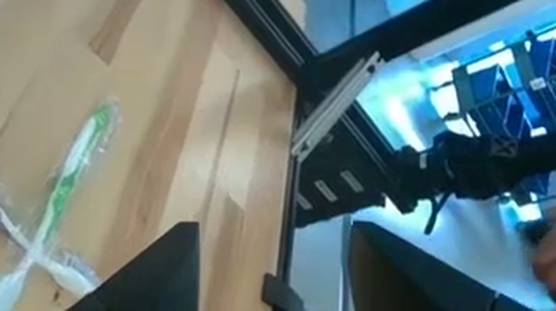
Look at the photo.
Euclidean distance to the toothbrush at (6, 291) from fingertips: 23 centimetres
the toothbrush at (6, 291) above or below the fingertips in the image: below
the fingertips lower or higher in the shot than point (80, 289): higher
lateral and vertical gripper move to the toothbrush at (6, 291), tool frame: 13 centimetres to the left, 12 centimetres down
